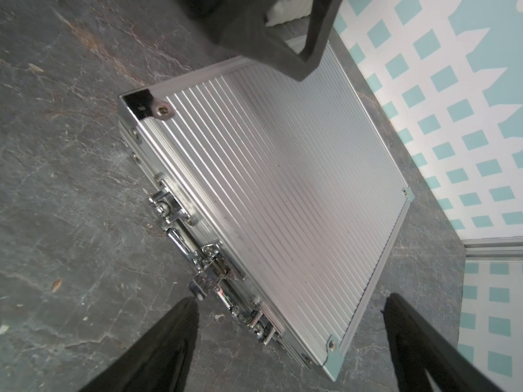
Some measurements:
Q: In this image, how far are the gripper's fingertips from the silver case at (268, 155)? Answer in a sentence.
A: Distance from the claw tips to the silver case at (268, 155) is estimated at 10.1 centimetres.
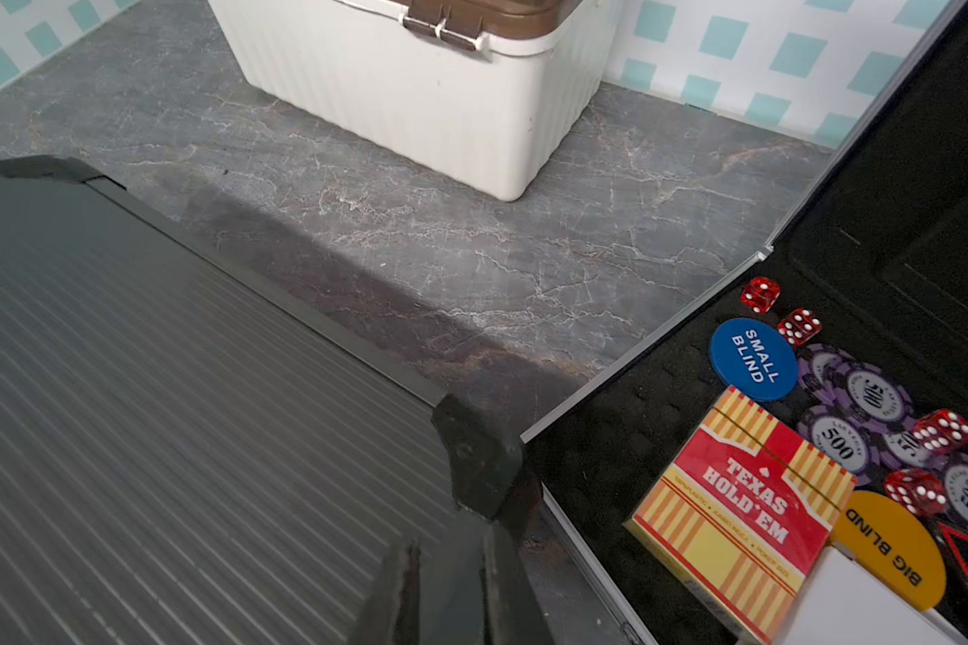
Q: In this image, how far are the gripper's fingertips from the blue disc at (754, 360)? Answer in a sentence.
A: Distance from the claw tips to the blue disc at (754, 360) is estimated at 25.6 centimetres.
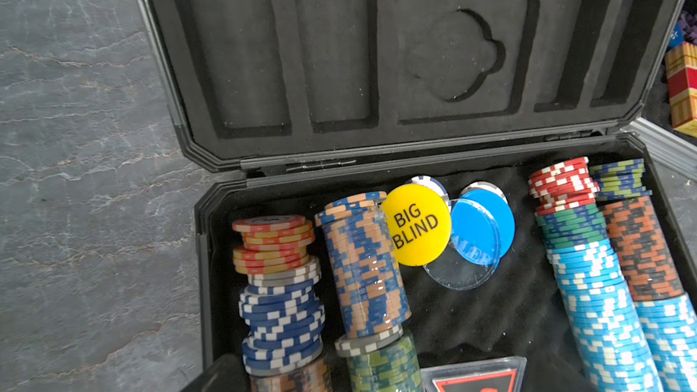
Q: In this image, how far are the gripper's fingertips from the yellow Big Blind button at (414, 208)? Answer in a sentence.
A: Distance from the claw tips to the yellow Big Blind button at (414, 208) is estimated at 9.7 centimetres.
